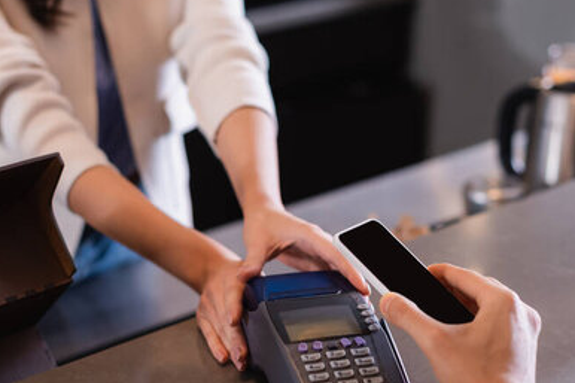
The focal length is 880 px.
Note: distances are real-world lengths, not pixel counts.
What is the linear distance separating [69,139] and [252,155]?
240 mm

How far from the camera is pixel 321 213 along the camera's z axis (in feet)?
5.03

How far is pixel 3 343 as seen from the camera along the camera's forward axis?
950 mm

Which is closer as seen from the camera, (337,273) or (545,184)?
(337,273)

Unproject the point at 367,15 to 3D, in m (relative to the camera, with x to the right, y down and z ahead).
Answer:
(0.31, -0.68, 3.45)

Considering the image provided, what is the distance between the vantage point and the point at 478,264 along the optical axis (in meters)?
1.02

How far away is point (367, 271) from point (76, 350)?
44cm

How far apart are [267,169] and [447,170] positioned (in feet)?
2.27

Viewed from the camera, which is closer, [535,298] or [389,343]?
[389,343]

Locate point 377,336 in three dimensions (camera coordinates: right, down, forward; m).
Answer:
(0.08, 0.12, 0.75)

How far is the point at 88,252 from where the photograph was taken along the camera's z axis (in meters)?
1.41

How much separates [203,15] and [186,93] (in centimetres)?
15

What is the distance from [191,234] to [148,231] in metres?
0.06

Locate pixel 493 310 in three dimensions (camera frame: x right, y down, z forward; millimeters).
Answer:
(163, 94, 693)

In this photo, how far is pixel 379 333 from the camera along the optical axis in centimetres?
76

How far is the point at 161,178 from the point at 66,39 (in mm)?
290

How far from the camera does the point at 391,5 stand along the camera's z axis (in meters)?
3.48

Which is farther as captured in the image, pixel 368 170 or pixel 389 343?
pixel 368 170

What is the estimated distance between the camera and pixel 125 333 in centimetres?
113

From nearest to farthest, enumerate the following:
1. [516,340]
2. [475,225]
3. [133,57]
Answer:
[516,340]
[475,225]
[133,57]

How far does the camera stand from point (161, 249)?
1.09 m

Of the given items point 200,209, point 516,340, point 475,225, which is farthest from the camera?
point 200,209

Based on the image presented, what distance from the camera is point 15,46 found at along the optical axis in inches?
46.9
